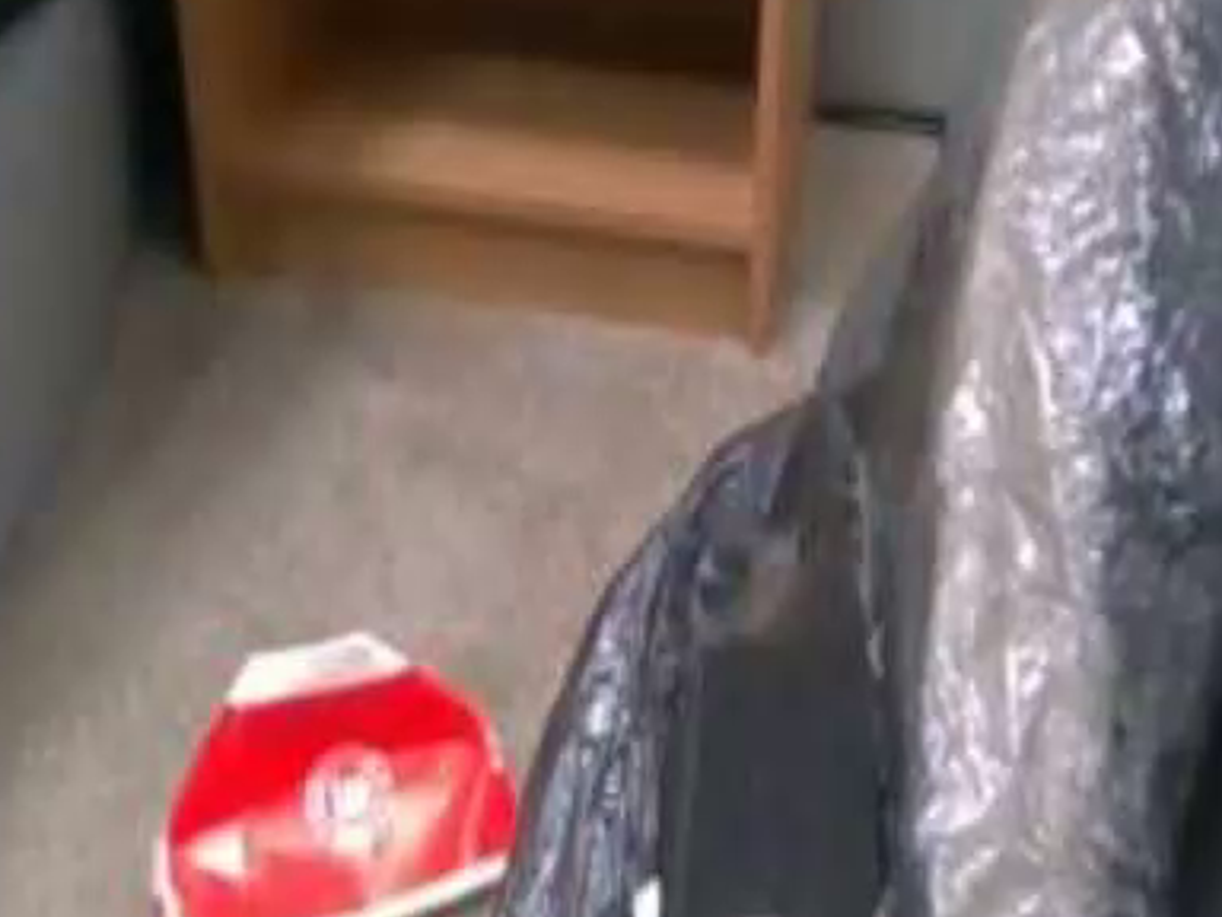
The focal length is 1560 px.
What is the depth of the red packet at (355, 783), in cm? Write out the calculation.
Physical size ≈ 14.6 cm
Edge pixels: (157, 848), (493, 739)
Size in the image = √((493 − 157)² + (848 − 739)²) = 353 px
Distance from the camera = focal length × physical size / size in the image = 1560 × 14.6 / 353 = 64.5 cm
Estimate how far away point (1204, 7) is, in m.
0.127
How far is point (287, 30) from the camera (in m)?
1.117
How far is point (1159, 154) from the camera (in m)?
0.123
